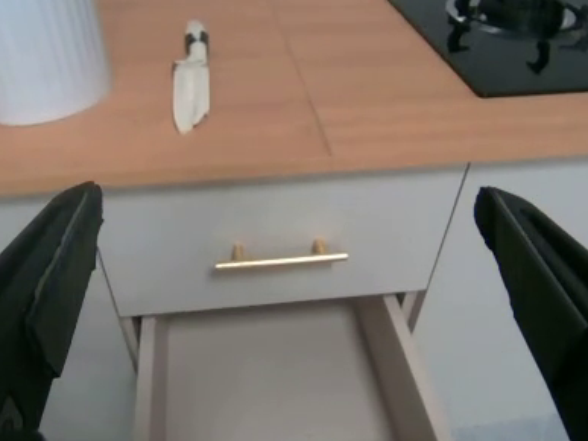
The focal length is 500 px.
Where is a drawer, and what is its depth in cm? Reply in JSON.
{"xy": [283, 388], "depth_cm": 61.2}
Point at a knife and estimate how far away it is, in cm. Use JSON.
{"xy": [192, 75], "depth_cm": 49.6}
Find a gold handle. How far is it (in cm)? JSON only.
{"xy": [321, 257], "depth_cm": 46.9}
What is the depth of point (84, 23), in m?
0.44
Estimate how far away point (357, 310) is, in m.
0.68
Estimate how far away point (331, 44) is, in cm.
56.9
